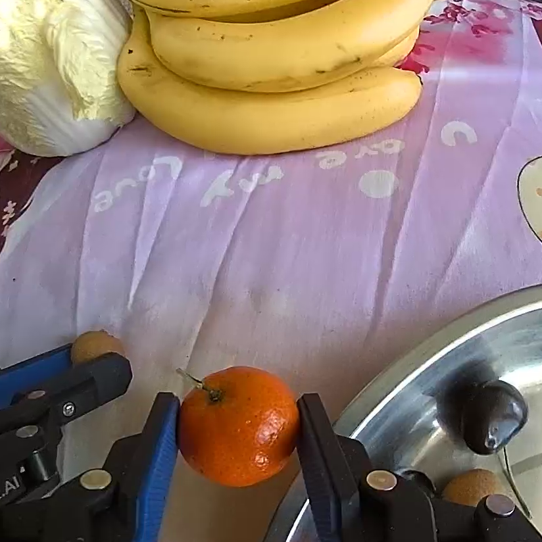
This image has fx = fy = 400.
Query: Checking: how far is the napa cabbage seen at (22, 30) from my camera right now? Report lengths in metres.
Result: 0.140 m.
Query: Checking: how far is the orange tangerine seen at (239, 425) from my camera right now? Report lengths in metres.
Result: 0.103 m.
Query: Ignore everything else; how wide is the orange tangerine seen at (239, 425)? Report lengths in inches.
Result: 1.3 in.
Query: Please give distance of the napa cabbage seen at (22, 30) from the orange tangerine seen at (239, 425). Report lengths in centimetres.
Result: 19.2 cm.
